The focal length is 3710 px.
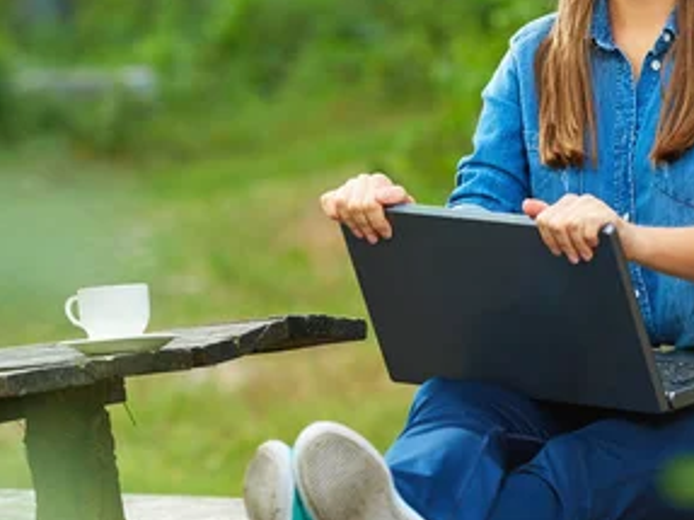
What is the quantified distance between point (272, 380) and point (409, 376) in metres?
9.27

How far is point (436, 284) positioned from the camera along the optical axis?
5658 mm

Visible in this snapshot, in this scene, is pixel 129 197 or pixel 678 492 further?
pixel 129 197

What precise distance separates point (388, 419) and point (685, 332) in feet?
24.1

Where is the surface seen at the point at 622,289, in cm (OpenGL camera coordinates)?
(38, -4, -516)

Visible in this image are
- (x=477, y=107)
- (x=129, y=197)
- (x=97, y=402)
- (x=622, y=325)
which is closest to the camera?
(x=622, y=325)

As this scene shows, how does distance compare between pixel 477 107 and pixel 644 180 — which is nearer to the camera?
pixel 644 180

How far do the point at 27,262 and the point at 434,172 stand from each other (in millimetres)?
14699

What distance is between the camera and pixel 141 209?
22794 mm

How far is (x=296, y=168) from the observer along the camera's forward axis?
79.0 ft

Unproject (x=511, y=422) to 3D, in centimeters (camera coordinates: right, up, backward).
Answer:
(26, -25, -580)

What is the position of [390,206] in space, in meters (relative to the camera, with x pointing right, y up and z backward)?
(0.07, 0.08, -5.59)

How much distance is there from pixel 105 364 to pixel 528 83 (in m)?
1.11

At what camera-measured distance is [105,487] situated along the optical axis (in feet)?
20.9

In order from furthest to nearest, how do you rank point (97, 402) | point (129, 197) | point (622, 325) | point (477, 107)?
point (129, 197) > point (477, 107) > point (97, 402) > point (622, 325)

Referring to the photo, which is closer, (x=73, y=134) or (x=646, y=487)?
(x=646, y=487)

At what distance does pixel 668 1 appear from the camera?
6.17 m

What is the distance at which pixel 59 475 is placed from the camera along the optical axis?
6313 mm

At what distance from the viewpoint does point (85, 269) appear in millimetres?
17090

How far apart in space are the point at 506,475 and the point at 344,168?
1785cm

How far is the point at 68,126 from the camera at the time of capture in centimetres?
2602

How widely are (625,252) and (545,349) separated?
40cm

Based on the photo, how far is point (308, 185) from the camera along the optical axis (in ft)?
73.8
